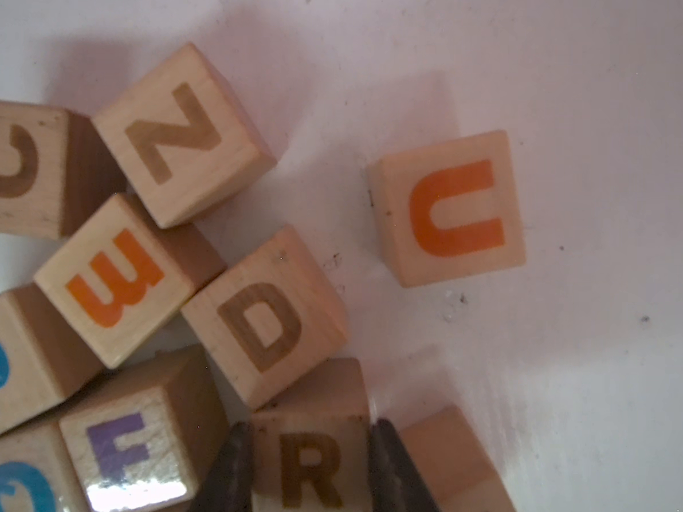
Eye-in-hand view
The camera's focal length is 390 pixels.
[request] Please tell me the depth of pixel (281, 64) as seen from the camera. Answer in mm.
[reply] 111 millimetres
[request] Please tell me the depth of pixel (192, 322) as seen from the camera. Answer in mm.
[reply] 92 millimetres
[request] Please tell me the depth of pixel (278, 446) as seen from the camera. Answer in mm.
[reply] 94 millimetres
[request] Please tell me the depth of pixel (161, 200) as seen from the camera. Answer in mm.
[reply] 88 millimetres
[request] Please tell me the depth of pixel (579, 48) as seen from the camera. Answer in mm.
[reply] 113 millimetres
